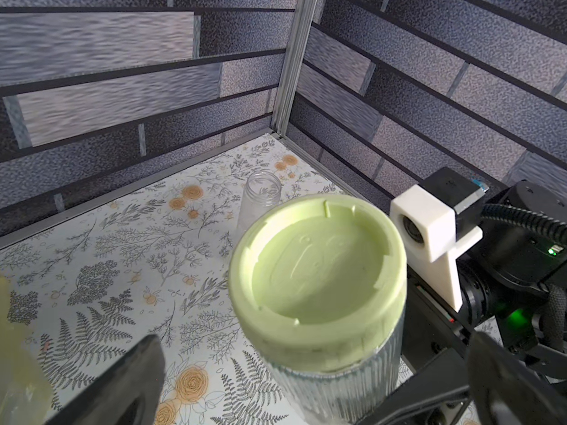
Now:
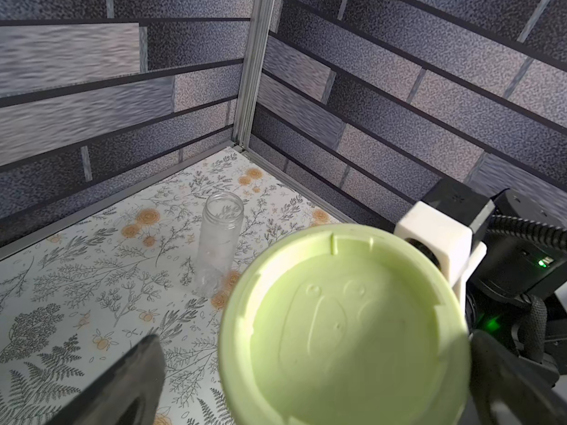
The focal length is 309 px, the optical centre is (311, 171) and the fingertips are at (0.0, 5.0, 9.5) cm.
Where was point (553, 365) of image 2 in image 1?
out of view
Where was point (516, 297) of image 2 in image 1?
[532, 285]
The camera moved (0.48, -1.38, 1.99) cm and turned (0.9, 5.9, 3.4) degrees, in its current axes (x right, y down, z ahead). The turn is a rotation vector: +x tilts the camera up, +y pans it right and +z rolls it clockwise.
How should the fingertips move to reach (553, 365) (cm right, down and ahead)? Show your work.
In image 1: out of view, so can't triangulate
Estimated depth ≈ 24.3 cm
Right of the camera ≈ 19.1 cm
Down from the camera ≈ 14.4 cm
Offset = (right, down, depth) - fingertips = (19.1, 14.4, 24.3) - (0.0, 5.0, 9.5) = (19.1, 9.4, 14.8) cm
Would closing now pinch that exact spot? no
